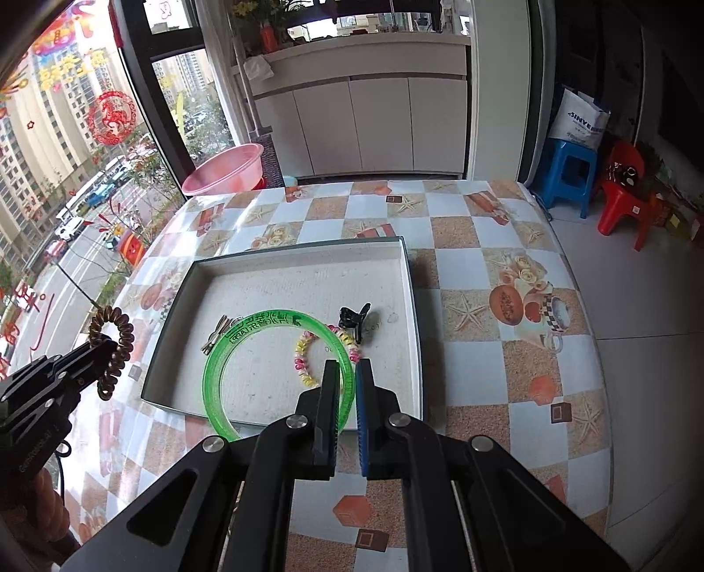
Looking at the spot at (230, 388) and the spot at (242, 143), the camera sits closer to the spot at (230, 388).
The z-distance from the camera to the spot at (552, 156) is 38 inches.
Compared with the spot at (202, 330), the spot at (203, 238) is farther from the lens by 5 inches.
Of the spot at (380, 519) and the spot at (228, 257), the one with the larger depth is the spot at (228, 257).
